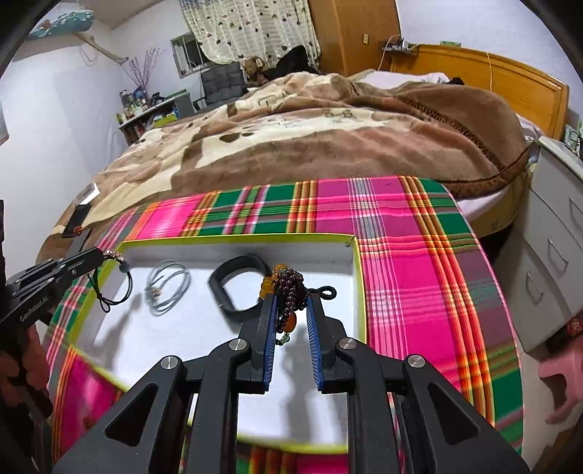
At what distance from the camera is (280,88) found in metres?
1.030

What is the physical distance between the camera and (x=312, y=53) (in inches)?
67.04

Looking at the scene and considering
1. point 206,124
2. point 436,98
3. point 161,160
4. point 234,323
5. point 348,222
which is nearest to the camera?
point 234,323

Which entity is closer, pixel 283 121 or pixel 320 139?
pixel 320 139

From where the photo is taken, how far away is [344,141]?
513 millimetres

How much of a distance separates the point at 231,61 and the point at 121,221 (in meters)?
2.318

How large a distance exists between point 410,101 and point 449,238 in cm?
70.5

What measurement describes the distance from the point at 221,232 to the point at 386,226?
18.6 cm

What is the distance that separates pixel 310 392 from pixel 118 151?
2.538m

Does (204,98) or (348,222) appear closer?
(348,222)

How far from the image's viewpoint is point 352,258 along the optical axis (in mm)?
180

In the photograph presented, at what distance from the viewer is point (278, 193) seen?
292 mm

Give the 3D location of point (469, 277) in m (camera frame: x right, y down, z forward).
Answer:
(0.165, 0.030, 0.156)

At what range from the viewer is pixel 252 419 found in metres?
0.116

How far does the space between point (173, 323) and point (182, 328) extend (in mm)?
12

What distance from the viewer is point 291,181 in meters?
0.429

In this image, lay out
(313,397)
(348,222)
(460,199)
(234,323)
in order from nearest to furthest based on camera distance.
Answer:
(313,397) < (234,323) < (348,222) < (460,199)

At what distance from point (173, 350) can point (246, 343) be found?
133 mm

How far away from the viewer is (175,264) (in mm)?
220

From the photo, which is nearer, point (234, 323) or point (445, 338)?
point (445, 338)

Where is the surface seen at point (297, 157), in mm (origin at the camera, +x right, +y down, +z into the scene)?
(18, -205, 502)

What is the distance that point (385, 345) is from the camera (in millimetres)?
139

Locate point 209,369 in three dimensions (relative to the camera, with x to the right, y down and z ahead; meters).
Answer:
(-0.025, 0.039, 0.060)
